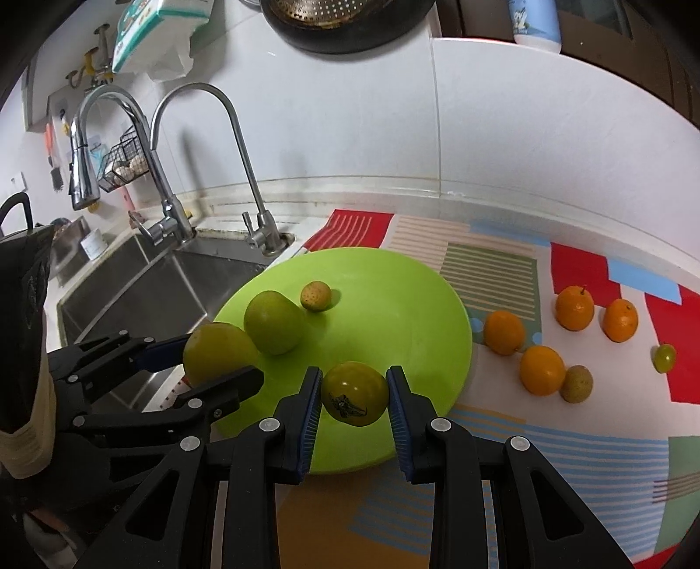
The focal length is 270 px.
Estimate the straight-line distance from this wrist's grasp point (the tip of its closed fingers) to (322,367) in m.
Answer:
0.075

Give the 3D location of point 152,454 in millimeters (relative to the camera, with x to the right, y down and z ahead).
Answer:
(-71, 54, 63)

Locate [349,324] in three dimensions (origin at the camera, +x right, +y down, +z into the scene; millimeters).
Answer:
(-4, 20, 227)

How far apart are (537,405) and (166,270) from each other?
0.577 metres

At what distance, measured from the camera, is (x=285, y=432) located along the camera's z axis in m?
0.074

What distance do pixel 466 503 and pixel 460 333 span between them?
0.502 ft

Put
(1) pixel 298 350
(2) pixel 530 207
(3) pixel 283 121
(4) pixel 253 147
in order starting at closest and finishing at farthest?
1. (1) pixel 298 350
2. (2) pixel 530 207
3. (3) pixel 283 121
4. (4) pixel 253 147

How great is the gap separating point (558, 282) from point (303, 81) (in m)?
0.400

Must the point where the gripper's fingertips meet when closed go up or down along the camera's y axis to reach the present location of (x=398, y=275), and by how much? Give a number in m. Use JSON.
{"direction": "up", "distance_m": 0.061}

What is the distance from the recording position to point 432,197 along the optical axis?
0.312 m

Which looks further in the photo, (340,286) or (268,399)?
(340,286)

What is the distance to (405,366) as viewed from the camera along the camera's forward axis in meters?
0.186

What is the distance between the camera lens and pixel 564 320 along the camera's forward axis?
18.4 cm

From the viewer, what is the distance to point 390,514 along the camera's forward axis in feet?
0.390

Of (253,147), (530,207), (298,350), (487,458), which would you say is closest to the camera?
(487,458)

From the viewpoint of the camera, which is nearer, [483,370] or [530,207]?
[483,370]

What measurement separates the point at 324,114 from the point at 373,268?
230 mm

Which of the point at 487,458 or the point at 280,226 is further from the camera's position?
the point at 280,226

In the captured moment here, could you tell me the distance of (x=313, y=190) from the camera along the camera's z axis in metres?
0.385

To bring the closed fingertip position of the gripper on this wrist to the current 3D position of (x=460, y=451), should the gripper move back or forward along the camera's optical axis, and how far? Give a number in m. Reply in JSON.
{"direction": "back", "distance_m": 0.069}

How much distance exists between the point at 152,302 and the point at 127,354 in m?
0.308

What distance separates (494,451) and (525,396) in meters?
0.125

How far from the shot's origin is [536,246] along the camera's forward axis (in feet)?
0.858

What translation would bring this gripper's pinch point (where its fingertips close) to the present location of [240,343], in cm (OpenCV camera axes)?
(-6.9, -1.1, 2.1)

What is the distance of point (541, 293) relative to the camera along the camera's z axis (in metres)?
0.222

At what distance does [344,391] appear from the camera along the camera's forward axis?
10.2 cm

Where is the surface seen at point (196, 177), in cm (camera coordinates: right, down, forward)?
(-35.3, -27.9, 48.4)
